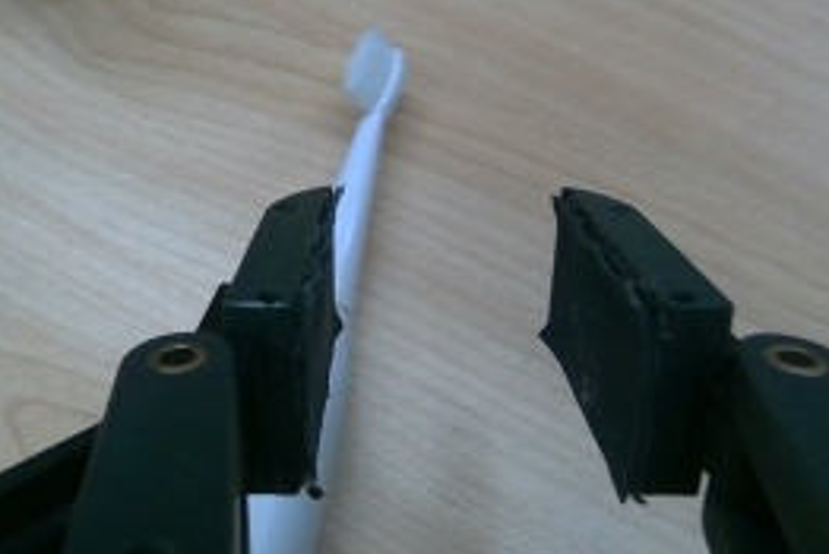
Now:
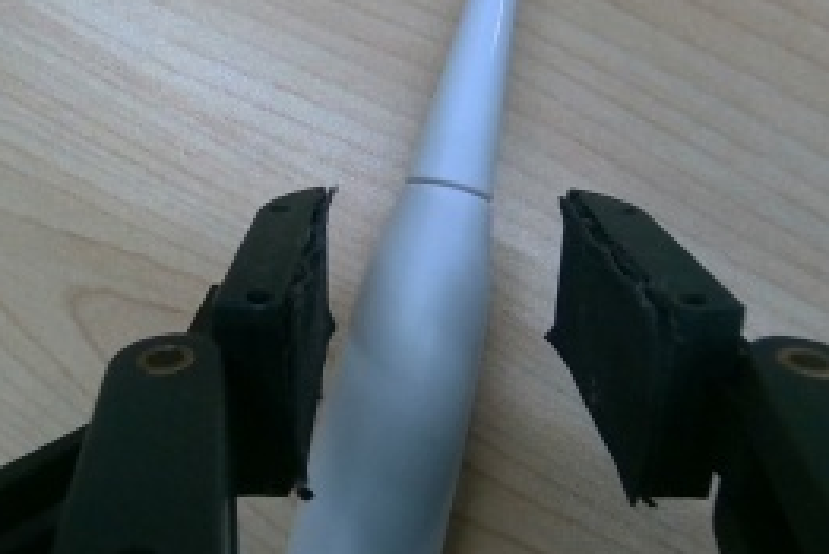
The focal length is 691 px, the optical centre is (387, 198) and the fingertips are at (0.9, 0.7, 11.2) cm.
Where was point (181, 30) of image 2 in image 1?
[129, 202]
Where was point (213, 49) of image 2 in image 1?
[152, 215]
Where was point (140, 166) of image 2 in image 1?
[84, 302]
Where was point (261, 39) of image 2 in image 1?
[189, 209]
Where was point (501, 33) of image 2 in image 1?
[365, 197]
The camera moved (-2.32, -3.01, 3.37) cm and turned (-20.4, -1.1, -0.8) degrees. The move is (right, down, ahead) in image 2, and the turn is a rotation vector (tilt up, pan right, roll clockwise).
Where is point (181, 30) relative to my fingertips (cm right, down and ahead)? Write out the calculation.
In image 1: (129, 202)
Lens distortion: small
Without the rotation = (129, 202) rotated by (20.4, 1.1, 0.8) degrees = (130, -57)
Disparity in y = -57 − 30 = -87 px
Pixels from centre = -57 − 198 = -255 px
Depth = (focal length × move down − pixels from centre × move ahead) ÷ disparity = (691 × (-3.01) − (-255) × 3.37) ÷ (-87) = (-2079.91 − (-859.35)) ÷ (-87) = -1220.56 ÷ (-87) = 14.0 cm
Right of the camera = (x − centre x) × depth ÷ focal length = (181 − 387) × 14.0 ÷ 691 = -4.2 cm
Down from the camera = (y − centre y) × depth ÷ focal length = (30 − 198) × 14.0 ÷ 691 = -3.4 cm
From the fingertips = (right, down, depth) − fingertips = (-4.2, -3.4, 14.0) − (0.9, 0.7, 11.2) = (-5.1, -4.1, 2.8) cm
Would closing now pinch that exact spot? no
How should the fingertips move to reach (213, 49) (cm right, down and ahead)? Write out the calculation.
In image 1: (152, 215)
Lens distortion: small
Without the rotation = (152, 215) rotated by (20.4, 1.1, 0.8) degrees = (155, -43)
Disparity in y = -43 − 49 = -92 px
Pixels from centre = -43 − 198 = -241 px
Depth = (focal length × move down − pixels from centre × move ahead) ÷ disparity = (691 × (-3.01) − (-241) × 3.37) ÷ (-92) = (-2079.91 − (-812.17)) ÷ (-92) = -1267.74 ÷ (-92) = 13.8 cm
Right of the camera = (x − centre x) × depth ÷ focal length = (213 − 387) × 13.8 ÷ 691 = -3.5 cm
Down from the camera = (y − centre y) × depth ÷ focal length = (49 − 198) × 13.8 ÷ 691 = -3.0 cm
From the fingertips = (right, down, depth) − fingertips = (-3.5, -3.0, 13.8) − (0.9, 0.7, 11.2) = (-4.4, -3.7, 2.6) cm
Would closing now pinch that exact spot? no
